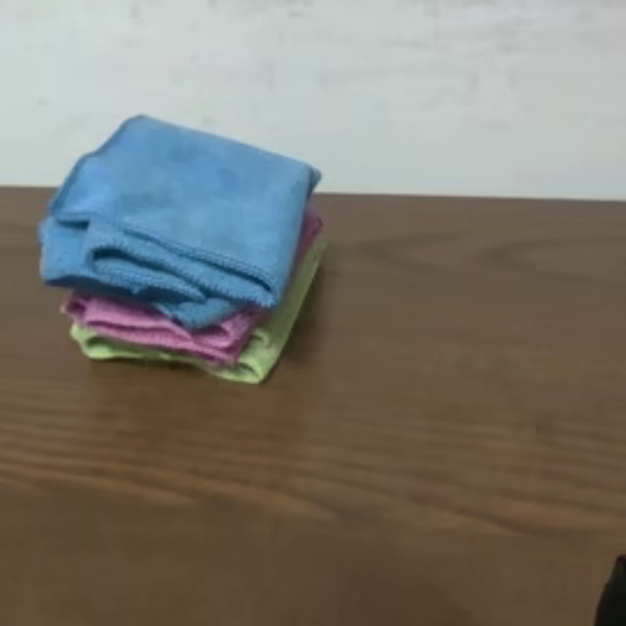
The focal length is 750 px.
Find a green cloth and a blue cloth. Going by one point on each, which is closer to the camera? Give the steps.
Green cloth: pixel (105, 347), depth ≈ 42.6 cm
Blue cloth: pixel (172, 229), depth ≈ 37.4 cm
Comparison: 37.4 < 42.6
Closer to the camera: blue cloth
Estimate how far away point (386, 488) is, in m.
0.335
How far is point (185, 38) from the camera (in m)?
0.627
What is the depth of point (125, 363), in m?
0.429
